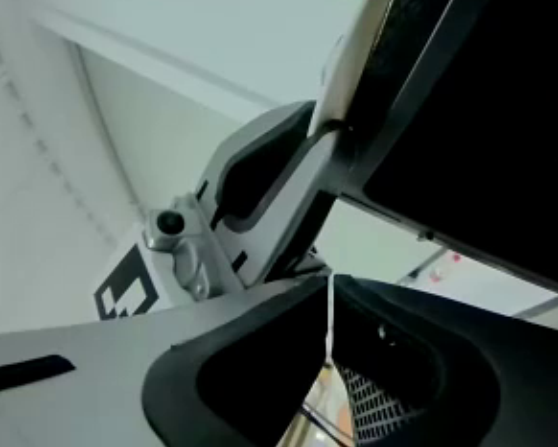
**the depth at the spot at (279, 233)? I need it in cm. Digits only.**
15.7

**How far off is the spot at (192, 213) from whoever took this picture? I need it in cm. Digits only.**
19.7

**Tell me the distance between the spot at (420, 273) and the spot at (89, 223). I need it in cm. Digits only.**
265.7

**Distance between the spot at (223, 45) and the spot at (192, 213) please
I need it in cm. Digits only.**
58.1

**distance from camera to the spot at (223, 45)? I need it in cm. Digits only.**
60.3

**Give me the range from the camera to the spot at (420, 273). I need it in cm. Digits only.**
137.4

